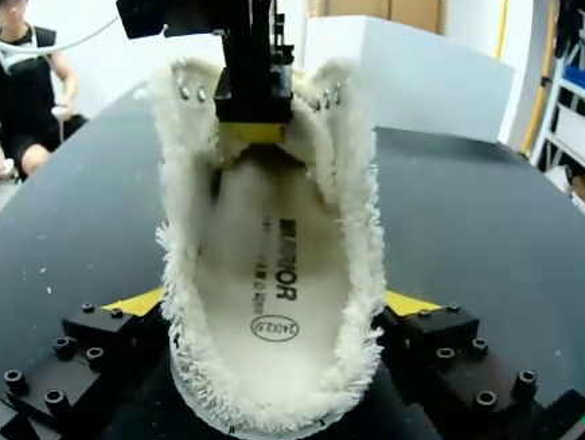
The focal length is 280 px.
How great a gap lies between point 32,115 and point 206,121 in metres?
1.180

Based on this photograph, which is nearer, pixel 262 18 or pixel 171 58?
pixel 262 18

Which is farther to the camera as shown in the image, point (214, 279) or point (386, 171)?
point (386, 171)

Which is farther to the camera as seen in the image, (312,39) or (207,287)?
(312,39)

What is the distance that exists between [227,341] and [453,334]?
0.073m

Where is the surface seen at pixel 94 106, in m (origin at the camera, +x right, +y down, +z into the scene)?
(-1.166, -0.647, 1.293)

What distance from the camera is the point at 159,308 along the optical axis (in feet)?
0.291

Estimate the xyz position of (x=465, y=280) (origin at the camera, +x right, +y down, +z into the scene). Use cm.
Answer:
(10.8, 4.0, 15.1)

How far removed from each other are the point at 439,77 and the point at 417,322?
14.40 inches

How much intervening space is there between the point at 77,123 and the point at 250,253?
1317mm

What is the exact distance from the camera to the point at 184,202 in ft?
0.305

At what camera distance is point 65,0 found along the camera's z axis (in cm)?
84.6

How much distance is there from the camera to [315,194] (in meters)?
0.152

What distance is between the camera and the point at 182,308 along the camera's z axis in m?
0.076

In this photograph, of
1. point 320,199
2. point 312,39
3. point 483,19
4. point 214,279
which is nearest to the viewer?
point 214,279

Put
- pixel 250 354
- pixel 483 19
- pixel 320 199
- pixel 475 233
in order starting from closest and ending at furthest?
pixel 250 354, pixel 320 199, pixel 475 233, pixel 483 19

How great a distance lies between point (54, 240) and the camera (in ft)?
0.450

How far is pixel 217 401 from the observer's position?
0.066m

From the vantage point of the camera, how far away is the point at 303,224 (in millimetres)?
140

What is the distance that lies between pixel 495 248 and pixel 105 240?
0.270 m

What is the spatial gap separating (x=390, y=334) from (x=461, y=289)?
0.298 feet

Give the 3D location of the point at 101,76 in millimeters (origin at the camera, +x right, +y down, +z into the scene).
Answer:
(-1083, -800, 1202)

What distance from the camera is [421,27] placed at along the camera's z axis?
119.2 cm
